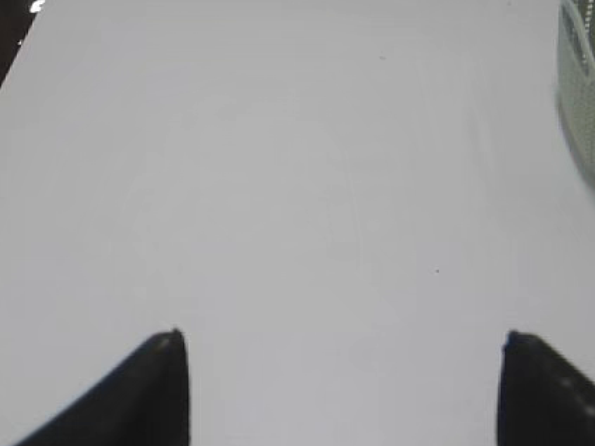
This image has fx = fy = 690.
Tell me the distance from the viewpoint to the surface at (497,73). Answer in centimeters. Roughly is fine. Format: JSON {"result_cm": 55}
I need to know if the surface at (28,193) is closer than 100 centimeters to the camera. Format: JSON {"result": true}
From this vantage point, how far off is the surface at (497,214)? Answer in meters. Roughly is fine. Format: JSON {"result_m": 0.45}
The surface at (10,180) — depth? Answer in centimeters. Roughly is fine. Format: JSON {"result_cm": 49}
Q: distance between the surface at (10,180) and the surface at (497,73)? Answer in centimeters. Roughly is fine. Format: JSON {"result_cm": 38}
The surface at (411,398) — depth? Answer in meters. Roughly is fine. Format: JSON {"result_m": 0.37}
